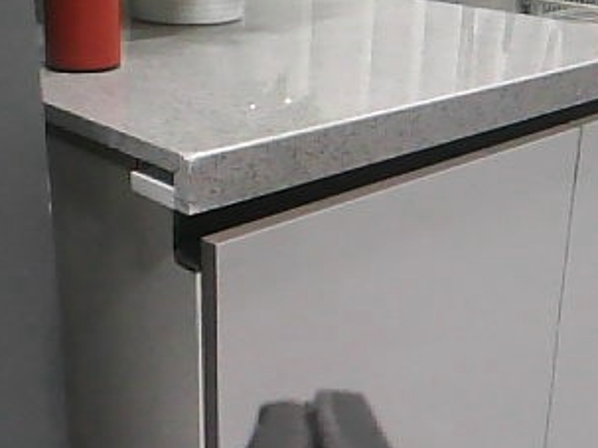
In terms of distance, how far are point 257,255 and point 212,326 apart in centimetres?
6.5

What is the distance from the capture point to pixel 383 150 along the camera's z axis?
83.0cm

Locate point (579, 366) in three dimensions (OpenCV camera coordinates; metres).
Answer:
(0.348, 0.176, 1.216)

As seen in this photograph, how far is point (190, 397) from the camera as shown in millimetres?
795

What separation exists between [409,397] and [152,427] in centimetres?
26.1

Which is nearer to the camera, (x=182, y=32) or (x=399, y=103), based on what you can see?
(x=399, y=103)

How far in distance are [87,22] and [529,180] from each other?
475 mm

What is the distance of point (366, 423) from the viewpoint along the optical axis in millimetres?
104

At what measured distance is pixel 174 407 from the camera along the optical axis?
0.815m

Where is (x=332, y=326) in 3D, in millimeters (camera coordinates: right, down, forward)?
(29, 89, 847)

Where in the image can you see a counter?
(326, 77)

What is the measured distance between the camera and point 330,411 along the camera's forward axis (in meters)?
0.110

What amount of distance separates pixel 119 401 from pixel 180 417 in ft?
0.290

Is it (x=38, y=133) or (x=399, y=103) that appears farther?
(x=399, y=103)

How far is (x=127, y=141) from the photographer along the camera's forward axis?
741 millimetres

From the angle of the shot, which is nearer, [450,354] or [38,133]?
[38,133]

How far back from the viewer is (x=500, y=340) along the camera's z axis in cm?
106.3

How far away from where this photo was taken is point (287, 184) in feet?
2.497
